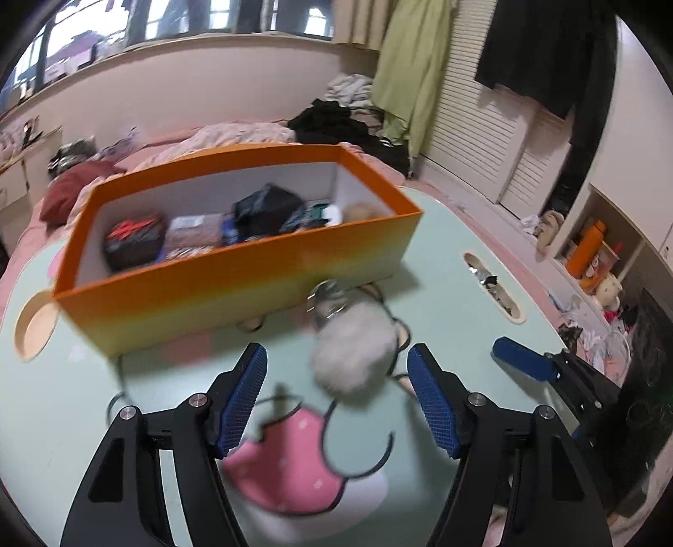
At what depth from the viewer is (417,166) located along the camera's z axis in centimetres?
112.9

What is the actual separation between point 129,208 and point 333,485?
0.245 m

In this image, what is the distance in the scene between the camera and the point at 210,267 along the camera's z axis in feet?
0.358

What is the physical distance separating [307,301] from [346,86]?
1.404m

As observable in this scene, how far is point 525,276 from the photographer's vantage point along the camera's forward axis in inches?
27.24

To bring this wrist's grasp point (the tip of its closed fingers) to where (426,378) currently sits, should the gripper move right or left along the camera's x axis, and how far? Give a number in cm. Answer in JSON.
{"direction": "right", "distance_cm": 3.4}

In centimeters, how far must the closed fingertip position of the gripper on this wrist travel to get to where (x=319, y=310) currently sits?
3.9

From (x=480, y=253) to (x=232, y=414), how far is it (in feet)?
0.977

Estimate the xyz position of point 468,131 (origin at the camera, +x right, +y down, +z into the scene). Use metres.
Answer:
(0.548, -0.623, 0.833)

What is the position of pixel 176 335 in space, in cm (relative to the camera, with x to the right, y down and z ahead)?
(-9.8, 3.3, 13.6)

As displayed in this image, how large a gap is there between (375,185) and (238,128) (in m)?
0.849

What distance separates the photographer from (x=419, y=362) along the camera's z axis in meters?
0.097

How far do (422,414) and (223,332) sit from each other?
13.5 centimetres

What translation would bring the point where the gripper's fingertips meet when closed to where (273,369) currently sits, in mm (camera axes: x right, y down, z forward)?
(-36, 16, 13)

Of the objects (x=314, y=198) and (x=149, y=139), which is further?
(x=149, y=139)

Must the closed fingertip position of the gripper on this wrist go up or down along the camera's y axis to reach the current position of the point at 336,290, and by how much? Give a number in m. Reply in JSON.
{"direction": "up", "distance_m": 0.029}

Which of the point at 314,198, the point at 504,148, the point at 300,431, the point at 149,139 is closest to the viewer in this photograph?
the point at 300,431

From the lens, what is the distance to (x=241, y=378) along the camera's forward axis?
0.274 ft

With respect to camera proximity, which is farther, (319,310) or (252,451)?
(319,310)

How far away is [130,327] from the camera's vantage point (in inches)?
4.21

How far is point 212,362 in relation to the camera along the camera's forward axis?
137 mm

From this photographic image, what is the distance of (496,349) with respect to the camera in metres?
0.173

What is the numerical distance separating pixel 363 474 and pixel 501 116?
1.109 m

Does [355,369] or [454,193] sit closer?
[355,369]

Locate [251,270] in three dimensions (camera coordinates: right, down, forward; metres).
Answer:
(-0.042, -0.006, 0.125)

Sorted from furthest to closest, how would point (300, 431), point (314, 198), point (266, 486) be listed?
point (314, 198)
point (300, 431)
point (266, 486)

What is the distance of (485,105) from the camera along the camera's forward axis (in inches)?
28.17
